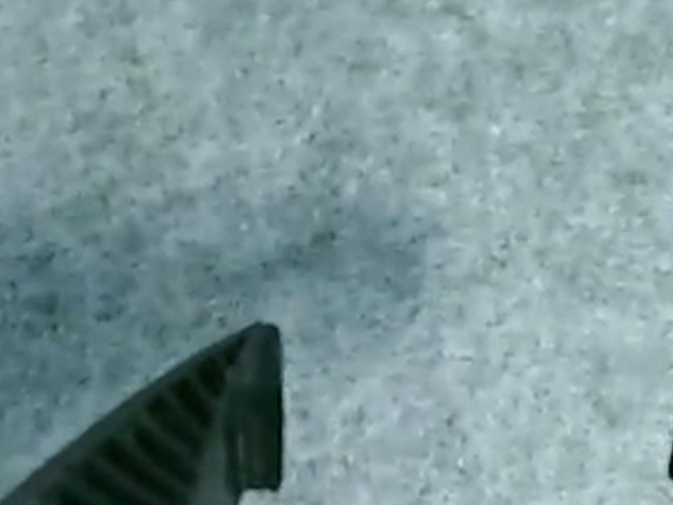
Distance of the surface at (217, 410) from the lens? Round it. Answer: about 11 cm
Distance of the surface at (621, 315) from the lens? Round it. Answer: about 17 cm
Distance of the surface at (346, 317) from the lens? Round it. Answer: about 16 cm
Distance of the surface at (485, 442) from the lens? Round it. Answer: about 16 cm
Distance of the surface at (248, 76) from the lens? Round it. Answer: about 16 cm
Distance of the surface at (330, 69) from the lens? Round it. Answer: about 16 cm
